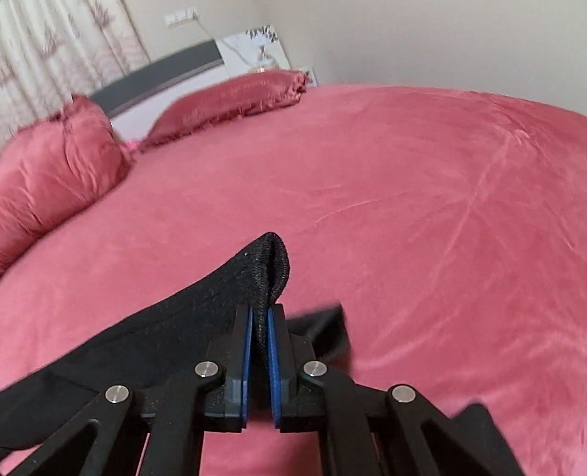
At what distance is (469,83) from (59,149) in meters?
1.840

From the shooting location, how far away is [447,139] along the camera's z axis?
0.482 metres

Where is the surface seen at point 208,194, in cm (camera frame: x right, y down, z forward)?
(-17.1, -8.8, 55.9)

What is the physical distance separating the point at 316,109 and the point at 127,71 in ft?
4.360

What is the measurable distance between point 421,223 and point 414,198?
56 millimetres

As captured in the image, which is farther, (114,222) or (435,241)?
(114,222)

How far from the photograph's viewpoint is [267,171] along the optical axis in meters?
0.560

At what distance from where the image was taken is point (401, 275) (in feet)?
0.946

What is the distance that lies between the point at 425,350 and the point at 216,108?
1.076 m

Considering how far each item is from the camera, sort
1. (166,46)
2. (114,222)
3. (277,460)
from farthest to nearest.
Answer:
(166,46) > (114,222) > (277,460)

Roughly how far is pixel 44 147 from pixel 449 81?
6.153 ft

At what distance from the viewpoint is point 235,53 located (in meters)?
1.685

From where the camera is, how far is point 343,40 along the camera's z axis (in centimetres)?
150.2

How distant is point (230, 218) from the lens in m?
0.461

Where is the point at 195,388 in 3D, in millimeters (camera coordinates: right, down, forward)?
(-26, 41, 67)

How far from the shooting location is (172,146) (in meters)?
1.025

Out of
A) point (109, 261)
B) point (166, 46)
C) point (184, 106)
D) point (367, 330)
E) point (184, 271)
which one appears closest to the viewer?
point (367, 330)

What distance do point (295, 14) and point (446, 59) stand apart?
1.111 metres

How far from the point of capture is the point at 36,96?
993mm

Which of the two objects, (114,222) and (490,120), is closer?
(490,120)

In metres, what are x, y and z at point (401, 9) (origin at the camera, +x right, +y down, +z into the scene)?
(0.624, -1.198, 1.094)

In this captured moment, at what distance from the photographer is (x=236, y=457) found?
179 mm

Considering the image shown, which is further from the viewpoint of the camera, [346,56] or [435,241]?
[346,56]
